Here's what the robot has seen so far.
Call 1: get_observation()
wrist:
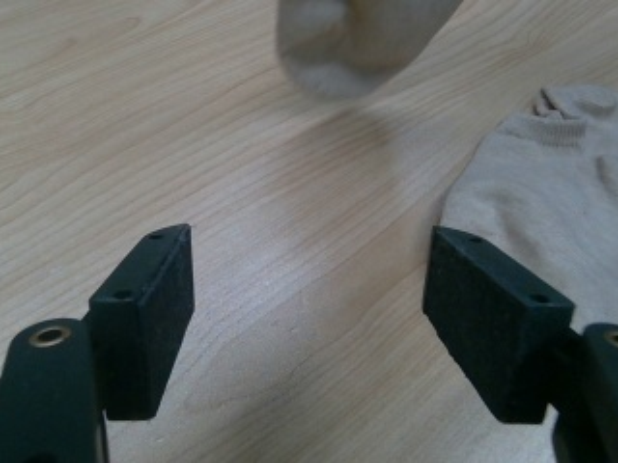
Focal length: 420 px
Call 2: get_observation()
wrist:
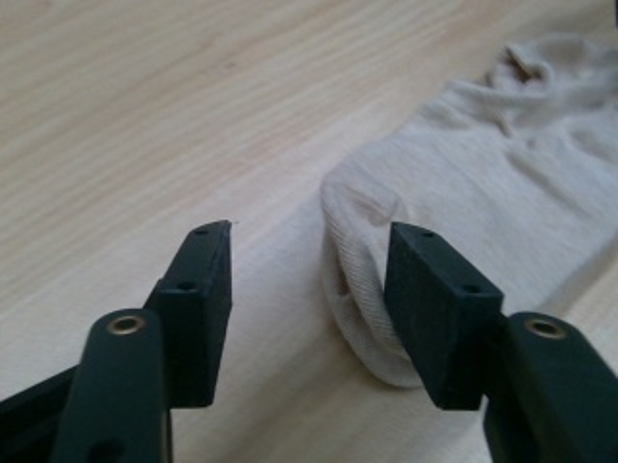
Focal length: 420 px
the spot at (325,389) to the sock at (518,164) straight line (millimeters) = 118
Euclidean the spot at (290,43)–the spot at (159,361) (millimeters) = 199
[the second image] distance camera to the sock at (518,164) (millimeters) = 176
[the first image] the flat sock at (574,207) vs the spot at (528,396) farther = flat sock at (574,207)
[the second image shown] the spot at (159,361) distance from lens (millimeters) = 59
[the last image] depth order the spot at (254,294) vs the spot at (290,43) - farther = spot at (290,43)
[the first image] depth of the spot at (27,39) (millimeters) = 235
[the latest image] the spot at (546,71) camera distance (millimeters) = 205
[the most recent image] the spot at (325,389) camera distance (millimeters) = 133
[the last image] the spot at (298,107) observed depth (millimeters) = 196
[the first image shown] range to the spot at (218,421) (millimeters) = 129
